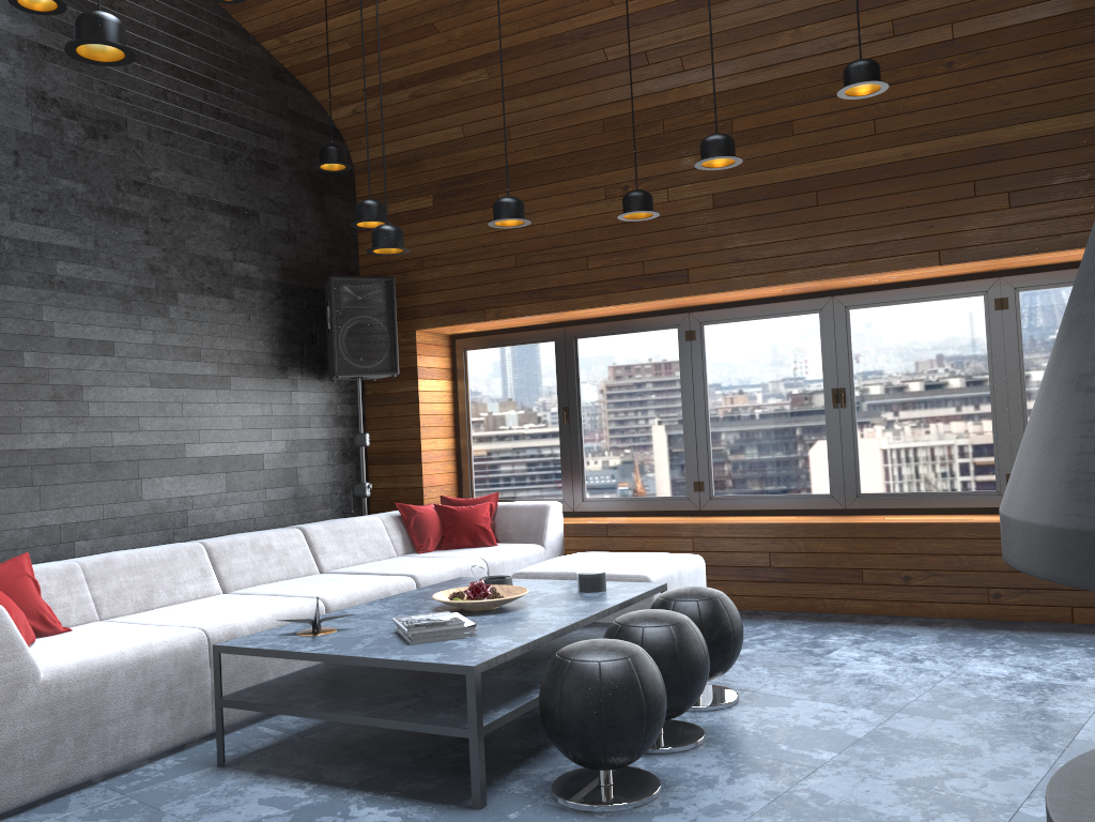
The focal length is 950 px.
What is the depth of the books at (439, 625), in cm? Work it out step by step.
Endpoints: (399, 630), (473, 622)
Actual size ≈ 27.0 cm
Size in pixels = √((473 - 399)² + (630 - 622)²) = 74 px
Distance = focal length × actual size / size in pixels = 950 × 27.0 / 74 = 346.6 cm
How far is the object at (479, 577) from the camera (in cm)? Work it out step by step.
Endpoints: (481, 565), (477, 599)
Actual size ≈ 14.2 cm
Size in pixels = √((481 - 477)² + (599 - 565)²) = 34 px
Distance = focal length × actual size / size in pixels = 950 × 14.2 / 34 = 396.8 cm
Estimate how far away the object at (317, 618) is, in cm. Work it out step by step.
Endpoints: (298, 630), (337, 630)
Actual size ≈ 14.3 cm
Size in pixels = 337 - 298 = 39 px
Distance = focal length × actual size / size in pixels = 950 × 14.3 / 39 = 348.3 cm
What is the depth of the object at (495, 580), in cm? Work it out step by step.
Endpoints: (480, 579), (513, 579)
Actual size ≈ 15.1 cm
Size in pixels = 513 - 480 = 33 px
Distance = focal length × actual size / size in pixels = 950 × 15.1 / 33 = 434.7 cm
